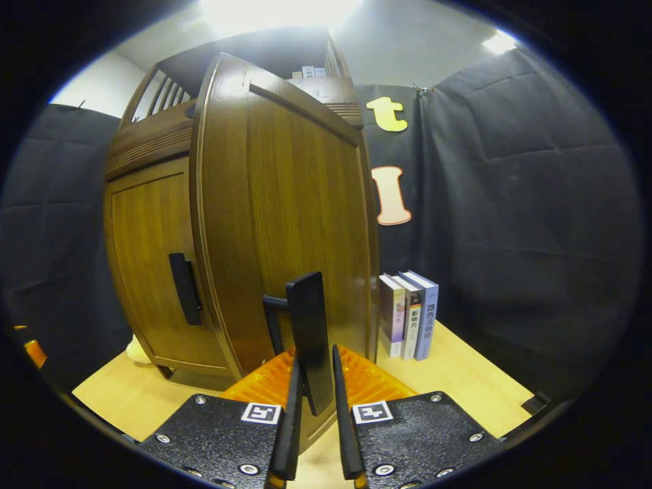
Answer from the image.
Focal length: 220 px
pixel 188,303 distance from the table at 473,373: 64.0cm
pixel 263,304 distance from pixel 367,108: 143.7cm
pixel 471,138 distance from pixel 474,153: 8.9cm
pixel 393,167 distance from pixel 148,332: 125.9cm
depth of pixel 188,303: 27.5cm
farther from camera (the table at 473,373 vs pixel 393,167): pixel 393,167
